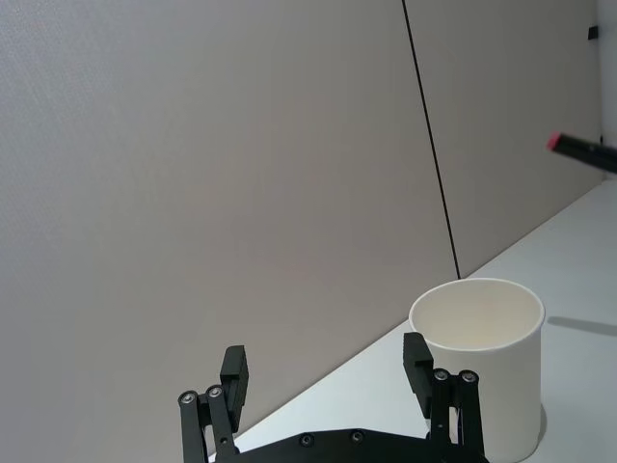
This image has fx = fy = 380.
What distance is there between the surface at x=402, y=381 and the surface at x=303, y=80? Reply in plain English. The distance from the surface at x=402, y=381 to the surface at x=303, y=80 is 30.9 centimetres.
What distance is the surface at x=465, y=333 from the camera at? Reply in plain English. The camera sees the surface at x=465, y=333 at a depth of 30.0 centimetres.
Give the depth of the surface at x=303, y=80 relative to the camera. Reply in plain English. By my estimate, the surface at x=303, y=80 is 36.7 centimetres from the camera.
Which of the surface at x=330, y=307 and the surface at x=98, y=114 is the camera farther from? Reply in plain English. Of the surface at x=330, y=307 and the surface at x=98, y=114, the more remote from the camera is the surface at x=330, y=307.
